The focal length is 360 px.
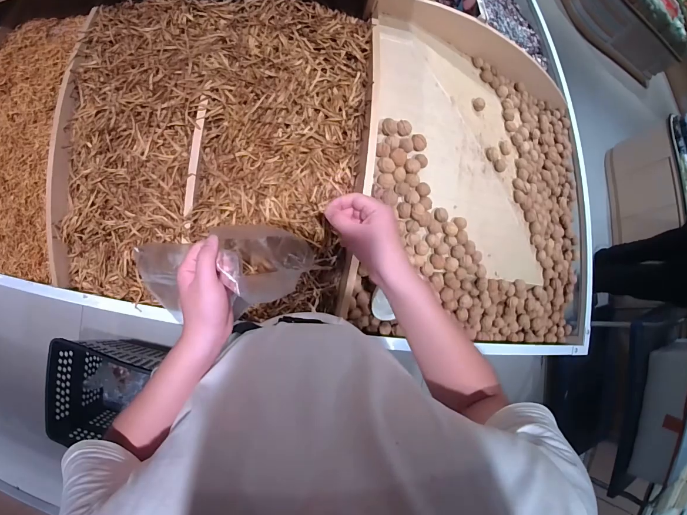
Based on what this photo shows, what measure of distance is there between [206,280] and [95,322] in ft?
4.09

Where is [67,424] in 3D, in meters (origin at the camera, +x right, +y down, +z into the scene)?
(-0.910, 0.597, 0.864)

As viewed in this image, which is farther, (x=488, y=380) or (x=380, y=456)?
(x=488, y=380)

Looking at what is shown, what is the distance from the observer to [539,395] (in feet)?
5.28

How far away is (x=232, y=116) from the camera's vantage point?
549 mm

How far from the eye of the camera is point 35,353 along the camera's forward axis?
4.139ft

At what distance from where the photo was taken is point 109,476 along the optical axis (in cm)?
24.8

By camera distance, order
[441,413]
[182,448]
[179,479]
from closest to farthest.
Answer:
[179,479], [182,448], [441,413]

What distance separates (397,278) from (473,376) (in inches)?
6.69

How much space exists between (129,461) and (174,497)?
0.15m

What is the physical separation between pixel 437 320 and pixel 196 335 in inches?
11.99

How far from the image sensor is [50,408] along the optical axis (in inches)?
31.40

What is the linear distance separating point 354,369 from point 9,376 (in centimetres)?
191.0

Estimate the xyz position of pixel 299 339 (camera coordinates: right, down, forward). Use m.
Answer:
(-0.052, 0.102, 0.435)

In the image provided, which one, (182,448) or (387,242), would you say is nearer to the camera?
(182,448)

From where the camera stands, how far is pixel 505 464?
228mm

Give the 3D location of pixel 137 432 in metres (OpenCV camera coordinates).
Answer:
(-0.242, 0.220, 0.352)

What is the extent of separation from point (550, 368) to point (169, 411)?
1.91 m

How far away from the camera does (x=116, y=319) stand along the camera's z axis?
1202 millimetres

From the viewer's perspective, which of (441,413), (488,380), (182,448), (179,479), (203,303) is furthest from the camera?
(488,380)

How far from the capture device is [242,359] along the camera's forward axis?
15.20 inches

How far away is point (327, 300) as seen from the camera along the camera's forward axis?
700 millimetres

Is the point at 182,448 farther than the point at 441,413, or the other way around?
the point at 441,413
